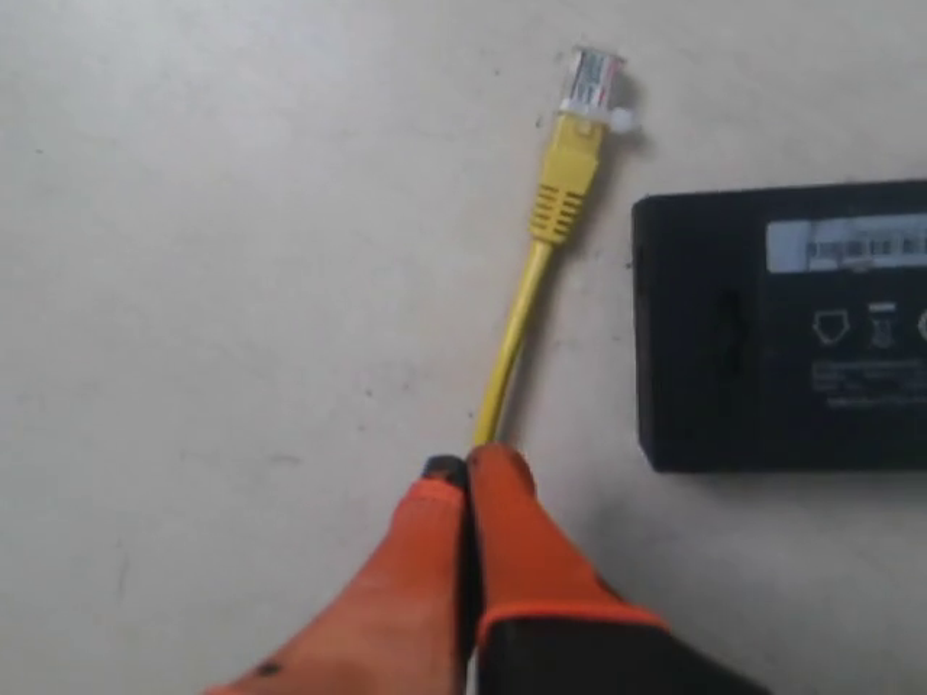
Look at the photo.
(1) Tell me the up/down offset of the black network box at pixel x=782, y=349 relative to the end effector's line of sight in the wrist image.
Solution: It's 0.022 m up.
(2) The black network box at pixel x=782, y=349 is on the left or the right of the end effector?
Solution: Easy: right.
(3) How far past the fingertips, in the pointing direction, is the black network box at pixel x=782, y=349?
Solution: The black network box at pixel x=782, y=349 is 0.021 m ahead.
